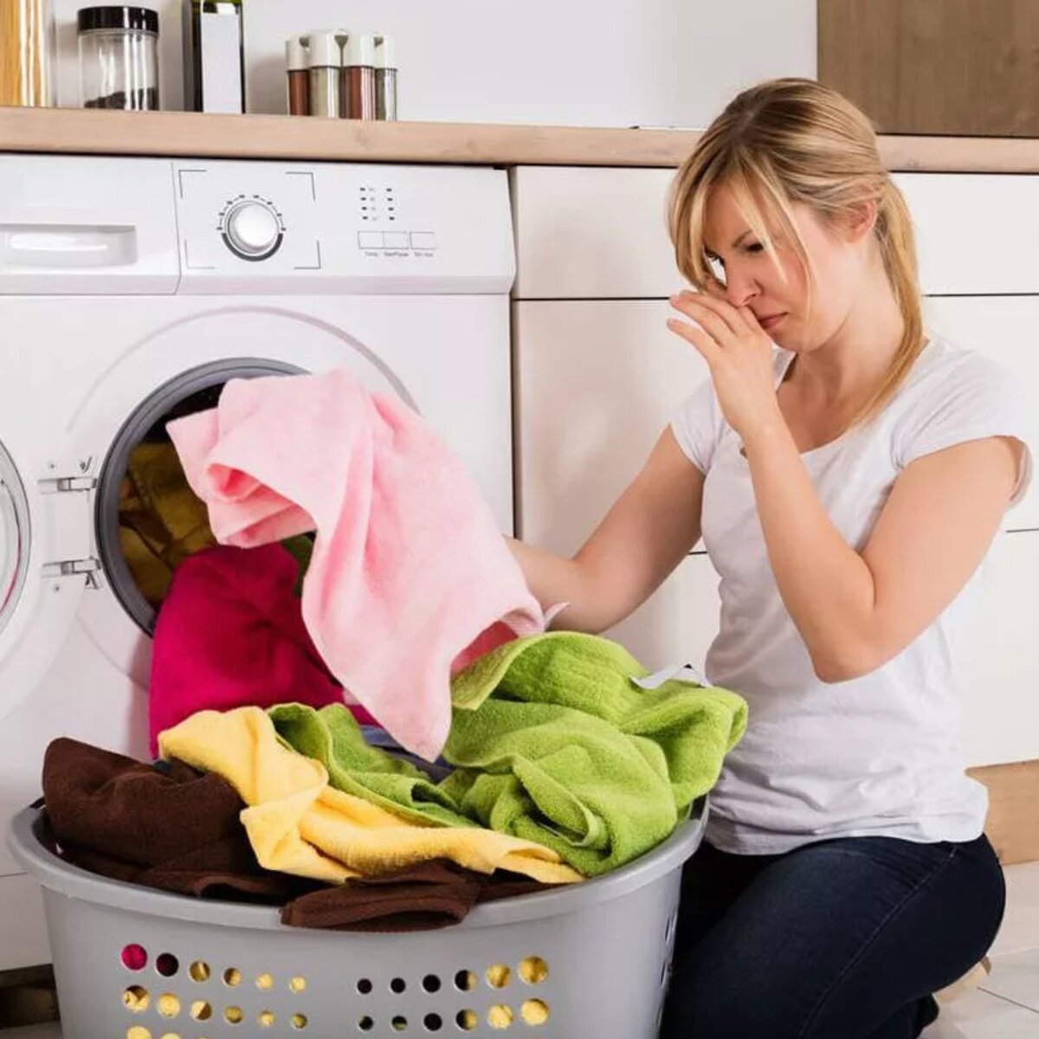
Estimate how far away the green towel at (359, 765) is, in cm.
326.8
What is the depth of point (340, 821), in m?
3.146
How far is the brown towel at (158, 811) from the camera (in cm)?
316.6
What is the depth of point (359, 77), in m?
4.196
